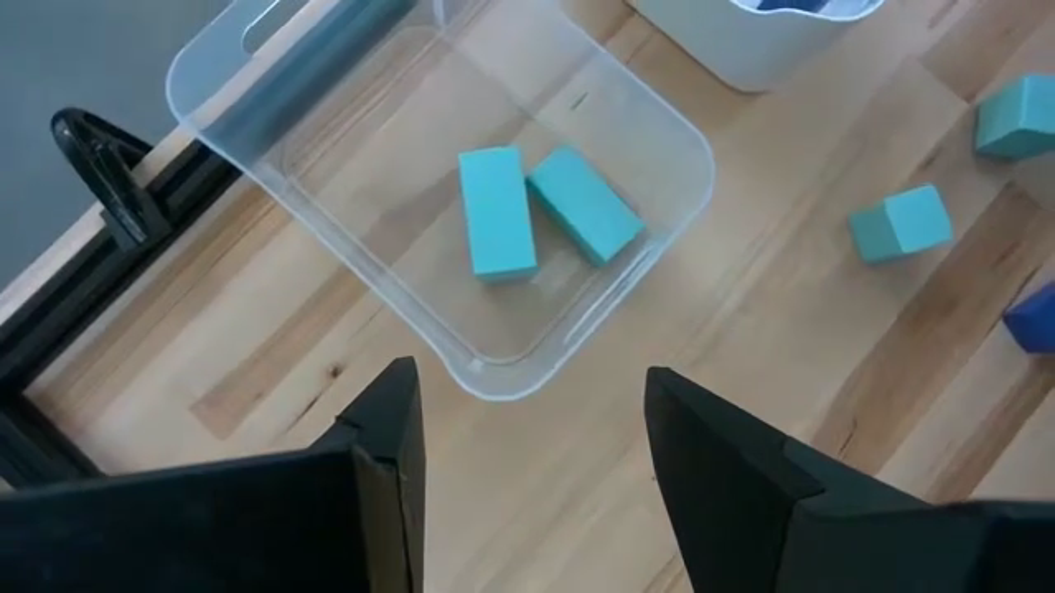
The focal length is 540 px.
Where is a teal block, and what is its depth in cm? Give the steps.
Location: (584, 205)
Edges: (544, 162), (622, 247)
Size in pixels = sqrt((622 - 544)**2 + (247 - 162)**2) = 115 px
True size ~ 5.9 cm
Depth = focal length * true size / size in pixels = 540 * 5.9 / 115 = 27.7 cm
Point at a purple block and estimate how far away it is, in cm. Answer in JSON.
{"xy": [1031, 315], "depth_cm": 28.4}
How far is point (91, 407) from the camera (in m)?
0.274
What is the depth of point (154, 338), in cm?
27.8
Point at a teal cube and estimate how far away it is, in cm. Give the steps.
Location: (1016, 112)
Edges: (1015, 81), (1015, 158)
Size in pixels = 158 - 81 = 77 px
True size ~ 4.2 cm
Depth = focal length * true size / size in pixels = 540 * 4.2 / 77 = 29.5 cm
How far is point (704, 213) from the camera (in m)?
0.296
